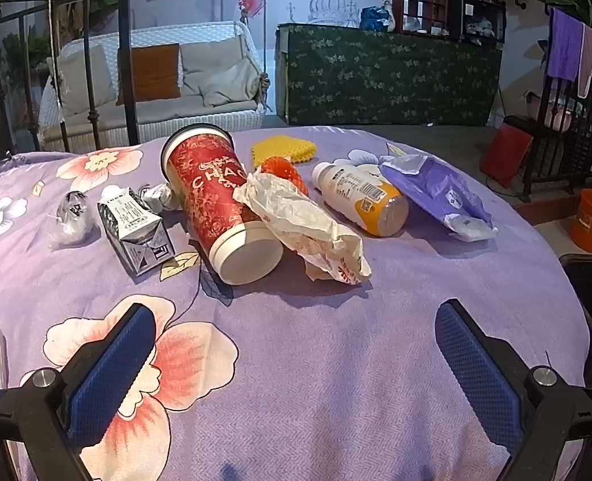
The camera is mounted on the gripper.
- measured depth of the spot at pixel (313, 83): 2.28 metres.
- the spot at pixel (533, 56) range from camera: 2.06 metres.
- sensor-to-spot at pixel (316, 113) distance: 2.40 metres.
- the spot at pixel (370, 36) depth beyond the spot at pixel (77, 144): 0.84 metres.
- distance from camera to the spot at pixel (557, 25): 0.99 metres.
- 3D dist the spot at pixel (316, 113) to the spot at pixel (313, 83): 0.22 metres.
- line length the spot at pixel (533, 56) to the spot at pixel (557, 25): 1.43 metres.
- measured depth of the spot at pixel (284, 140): 0.56 metres.
